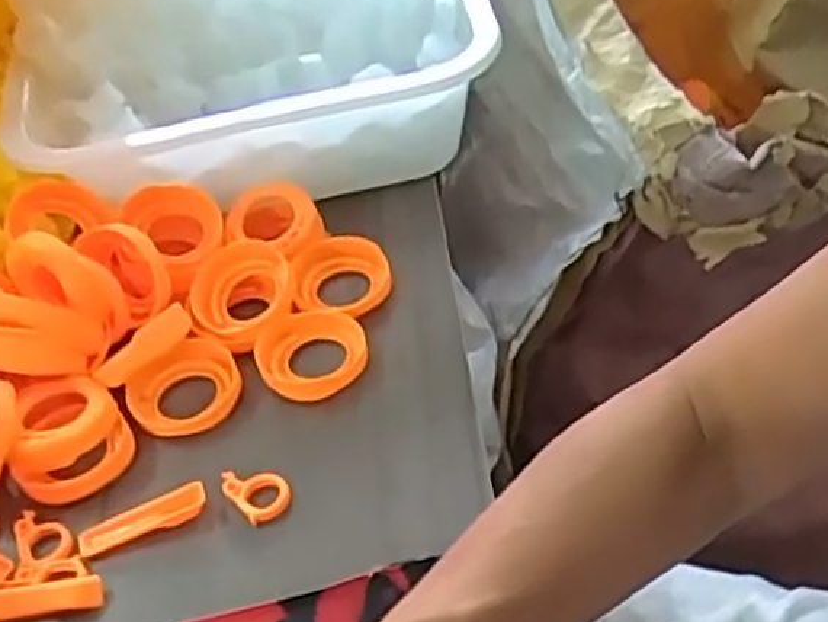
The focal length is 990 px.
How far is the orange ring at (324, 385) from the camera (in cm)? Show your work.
Endpoints: (253, 356), (368, 356)
Real span ≈ 6.3 cm
Span in the image = 368 - 253 = 115 px
Depth = focal length × real span / span in the image = 990 × 6.3 / 115 = 54.2 cm
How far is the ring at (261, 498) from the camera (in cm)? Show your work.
Endpoints: (222, 491), (292, 491)
Real span ≈ 3.4 cm
Span in the image = 292 - 222 = 70 px
Depth = focal length × real span / span in the image = 990 × 3.4 / 70 = 48.1 cm
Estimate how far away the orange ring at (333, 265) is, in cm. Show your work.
Endpoints: (293, 276), (392, 276)
Real span ≈ 5.8 cm
Span in the image = 392 - 293 = 99 px
Depth = focal length × real span / span in the image = 990 × 5.8 / 99 = 58.0 cm
